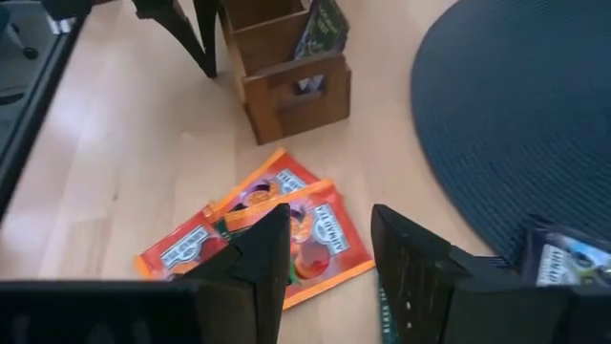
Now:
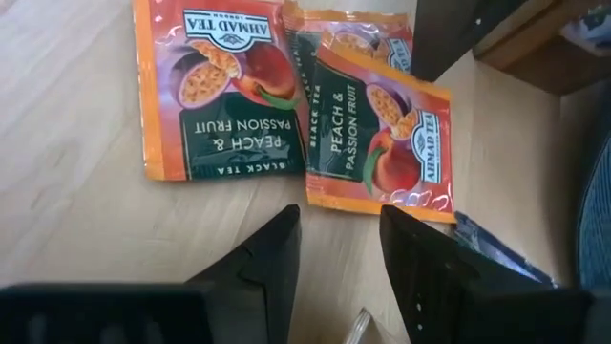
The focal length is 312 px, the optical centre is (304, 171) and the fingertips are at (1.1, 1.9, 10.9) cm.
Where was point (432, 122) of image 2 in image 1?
[325, 211]
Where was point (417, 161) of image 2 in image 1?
[323, 244]
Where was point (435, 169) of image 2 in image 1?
[341, 240]
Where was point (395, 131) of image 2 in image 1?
[299, 237]
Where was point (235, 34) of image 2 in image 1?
[189, 248]
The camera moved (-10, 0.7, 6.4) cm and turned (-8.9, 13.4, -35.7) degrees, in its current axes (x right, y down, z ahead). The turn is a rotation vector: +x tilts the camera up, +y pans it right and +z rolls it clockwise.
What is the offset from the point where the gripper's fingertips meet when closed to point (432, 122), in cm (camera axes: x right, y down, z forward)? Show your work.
Same point in image 1: (325, 211)
Lens distortion: small
With the camera's turn undone = (325, 211) rotated by (8.9, -13.4, 35.7) degrees = (243, 148)
Disparity in x = 243 - 432 = -189 px
Pixels from centre = 243 - 304 = -61 px
Depth = (focal length * move right - pixels from centre * move ahead) / disparity = (312 * (-10) - (-61) * 6.4) / (-189) = (-3120 - (-390.4)) / (-189) = -2729.6 / (-189) = 14.4 cm
Right of the camera = (x - centre x) * depth / focal length = (432 - 304) * 14.4 / 312 = 5.9 cm
Down from the camera = (y - centre y) * depth / focal length = (122 - 171) * 14.4 / 312 = -2.3 cm
From the fingertips = (right, down, depth) - fingertips = (5.9, -2.3, 14.4) - (1.1, 1.9, 10.9) = (4.8, -4.2, 3.5) cm
Between the fingers? no
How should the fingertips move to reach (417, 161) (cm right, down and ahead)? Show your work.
Same point in image 1: (323, 244)
Lens distortion: small
With the camera's turn undone = (323, 244) rotated by (8.9, -13.4, 35.7) degrees = (222, 174)
Disparity in x = 222 - 417 = -195 px
Pixels from centre = 222 - 304 = -82 px
Depth = (focal length * move right - pixels from centre * move ahead) / disparity = (312 * (-10) - (-82) * 6.4) / (-195) = (-3120 - (-524.8)) / (-195) = -2595.2 / (-195) = 13.3 cm
Right of the camera = (x - centre x) * depth / focal length = (417 - 304) * 13.3 / 312 = 4.8 cm
Down from the camera = (y - centre y) * depth / focal length = (161 - 171) * 13.3 / 312 = -0.4 cm
From the fingertips = (right, down, depth) - fingertips = (4.8, -0.4, 13.3) - (1.1, 1.9, 10.9) = (3.7, -2.3, 2.4) cm
Between the fingers? no
